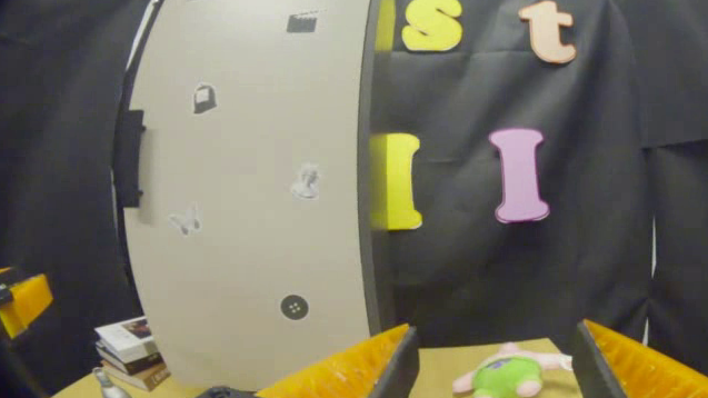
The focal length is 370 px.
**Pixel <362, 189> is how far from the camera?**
approx. 594 millimeters

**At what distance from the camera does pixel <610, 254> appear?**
approx. 1061 millimeters

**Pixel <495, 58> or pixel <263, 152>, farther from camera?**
pixel <495, 58>

